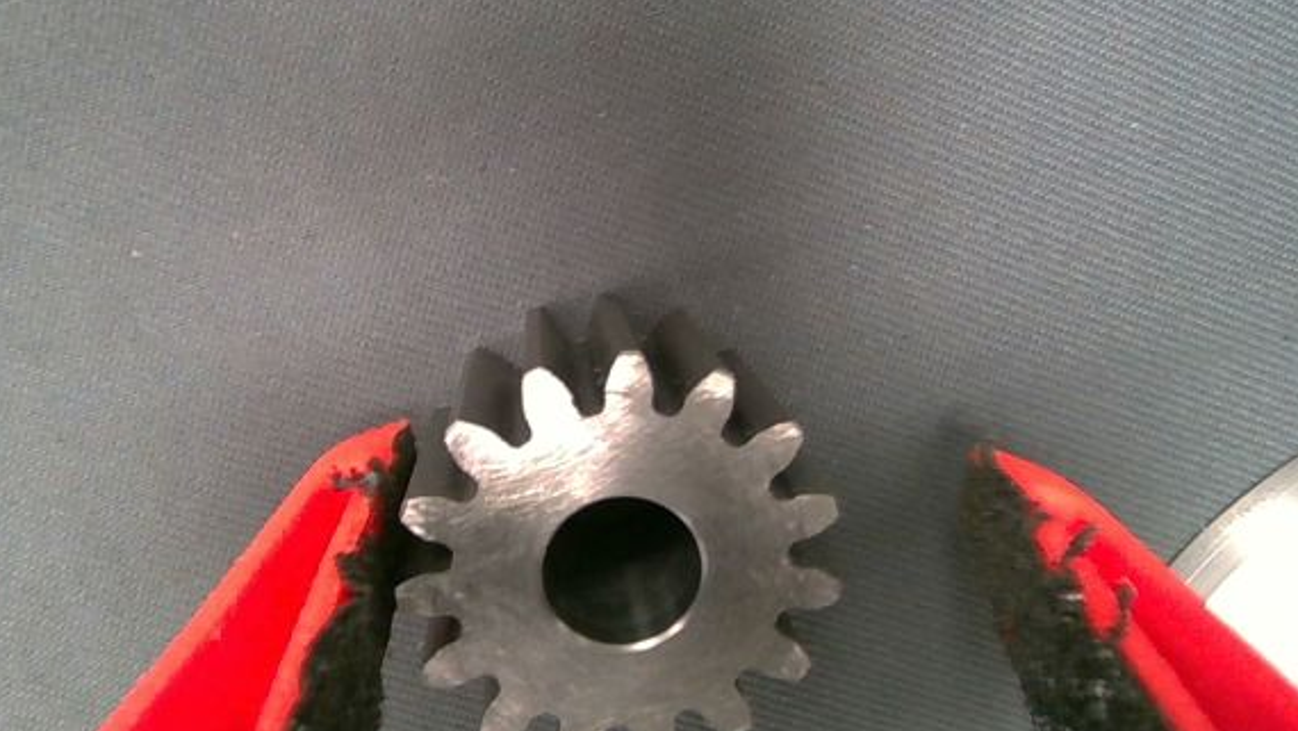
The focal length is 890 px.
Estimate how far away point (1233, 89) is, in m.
0.105
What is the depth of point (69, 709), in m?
0.106
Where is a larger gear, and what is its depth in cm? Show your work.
Location: (620, 581)
Edges: (462, 403), (736, 677)
Size in the image = √((736 - 462)² + (677 - 403)²) = 387 px
Actual size ≈ 3.6 cm
Depth = focal length × actual size / size in the image = 890 × 3.6 / 387 = 8.3 cm
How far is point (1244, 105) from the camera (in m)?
0.105
